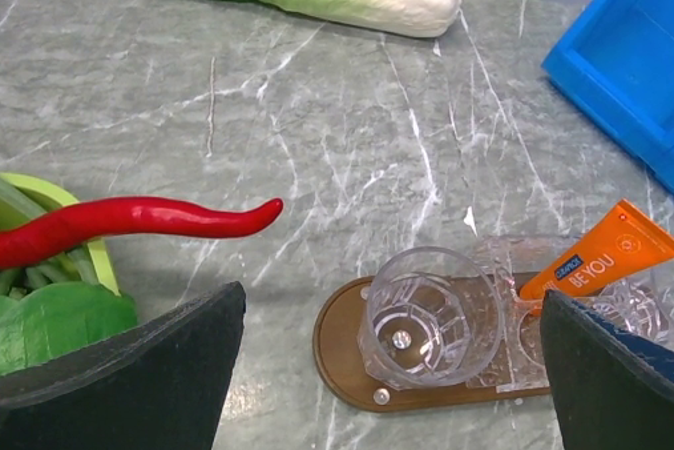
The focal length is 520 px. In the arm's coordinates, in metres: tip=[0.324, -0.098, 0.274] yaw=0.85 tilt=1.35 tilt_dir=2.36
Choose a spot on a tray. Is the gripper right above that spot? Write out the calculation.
Tray: pixel (350, 374)
Spot straight below the gripper: (308, 416)
Error right in the image ~ 0.025 m
Error up in the image ~ 0.026 m
Image right, in the arm's axes = (cos(yaw), sin(yaw)) = (cos(0.85), sin(0.85)) = (0.660, 0.751)
Image up, in the arm's axes = (-sin(yaw), cos(yaw)) = (-0.751, 0.660)
Move = error right * image right + error up * image up = 0.025 * (0.660, 0.751) + 0.026 * (-0.751, 0.660) = (-0.003, 0.036) m
Target = tip + move = (0.324, -0.098) + (-0.003, 0.036) = (0.321, -0.062) m
Distance to move = sqrt((-0.003)**2 + 0.036**2) = 0.036 m
Lined up (within 0.02 m)? 0.036 >= 0.02, so no
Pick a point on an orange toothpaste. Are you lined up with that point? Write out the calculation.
Orange toothpaste: pixel (602, 258)
Spot straight below the gripper: (308, 416)
Error right in the image ~ 0.161 m
Error up in the image ~ 0.085 m
Image right, in the arm's axes = (cos(yaw), sin(yaw)) = (cos(0.85), sin(0.85)) = (0.660, 0.751)
Image up, in the arm's axes = (-sin(yaw), cos(yaw)) = (-0.751, 0.660)
Move = error right * image right + error up * image up = 0.161 * (0.660, 0.751) + 0.085 * (-0.751, 0.660) = (0.042, 0.177) m
Target = tip + move = (0.324, -0.098) + (0.042, 0.177) = (0.366, 0.079) m
Distance to move = sqrt(0.042**2 + 0.177**2) = 0.182 m
Lined up (within 0.02 m)? 0.182 >= 0.02, so no
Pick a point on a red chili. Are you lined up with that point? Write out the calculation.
Red chili: pixel (136, 219)
Spot straight below the gripper: (308, 416)
Error right in the image ~ -0.113 m
Error up in the image ~ 0.082 m
Image right, in the arm's axes = (cos(yaw), sin(yaw)) = (cos(0.85), sin(0.85)) = (0.660, 0.751)
Image up, in the arm's axes = (-sin(yaw), cos(yaw)) = (-0.751, 0.660)
Move = error right * image right + error up * image up = -0.113 * (0.660, 0.751) + 0.082 * (-0.751, 0.660) = (-0.136, -0.031) m
Target = tip + move = (0.324, -0.098) + (-0.136, -0.031) = (0.188, -0.129) m
Distance to move = sqrt((-0.136)**2 + (-0.031)**2) = 0.139 m
Lined up (within 0.02 m)? 0.139 >= 0.02, so no
